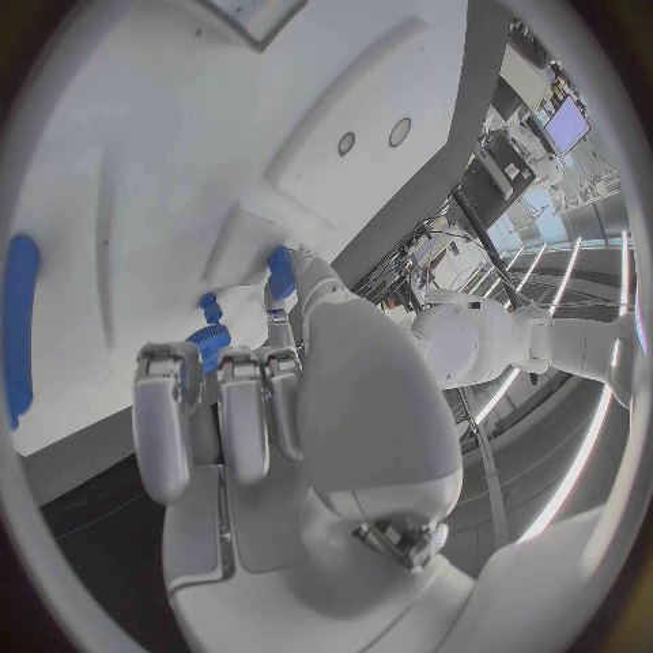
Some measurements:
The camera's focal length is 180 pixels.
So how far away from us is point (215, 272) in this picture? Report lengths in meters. 0.102 m.
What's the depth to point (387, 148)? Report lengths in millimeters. 107 mm.
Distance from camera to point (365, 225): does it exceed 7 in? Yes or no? Yes.
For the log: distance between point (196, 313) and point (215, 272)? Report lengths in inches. 1.9 in.
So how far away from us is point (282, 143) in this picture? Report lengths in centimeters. 7.2 cm.
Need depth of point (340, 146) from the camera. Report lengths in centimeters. 8.5 cm.
